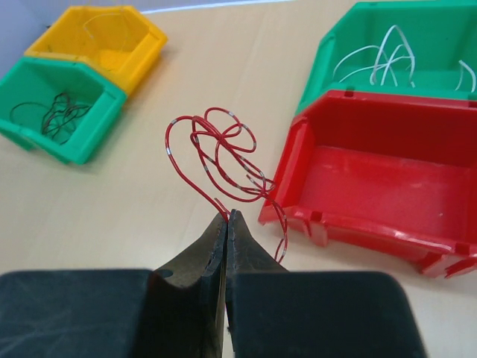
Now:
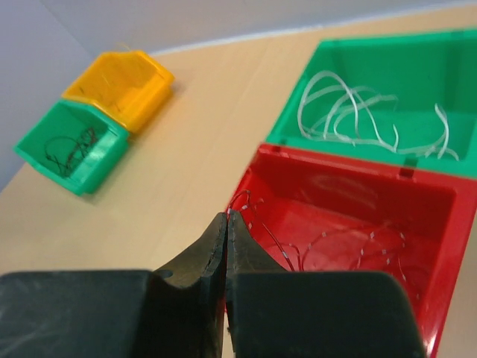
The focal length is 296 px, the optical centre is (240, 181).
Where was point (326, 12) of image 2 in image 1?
out of view
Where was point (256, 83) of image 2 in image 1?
[261, 47]
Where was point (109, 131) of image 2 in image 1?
[106, 92]
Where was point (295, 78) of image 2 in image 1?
[303, 43]
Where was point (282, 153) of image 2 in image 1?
[356, 97]
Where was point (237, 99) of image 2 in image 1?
[244, 62]
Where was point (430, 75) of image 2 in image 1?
[451, 36]
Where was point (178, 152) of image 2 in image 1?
[190, 114]
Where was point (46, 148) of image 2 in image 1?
[11, 115]
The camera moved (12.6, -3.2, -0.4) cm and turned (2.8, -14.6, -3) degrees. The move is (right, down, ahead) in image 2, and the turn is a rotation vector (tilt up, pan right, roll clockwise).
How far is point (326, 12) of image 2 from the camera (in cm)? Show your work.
In image 1: out of view, so can't triangulate
Depth ~ 40.8 cm
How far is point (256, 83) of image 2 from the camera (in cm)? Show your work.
In image 1: (261, 47)
Lens distortion: small
Corrected for the turn = (261, 47) rotated by (-2.8, 14.6, 3) degrees = (346, 61)
Shift in x = 346 - 256 = 90 px
Pixels from centre = 346 - 240 = 106 px
Depth = (focal length * move right - pixels from centre * move ahead) / shift = (296 * 12.6 - 106 * (-0.4)) / 90 = (3729.6 - (-42.4)) / 90 = 3772 / 90 = 41.9 cm
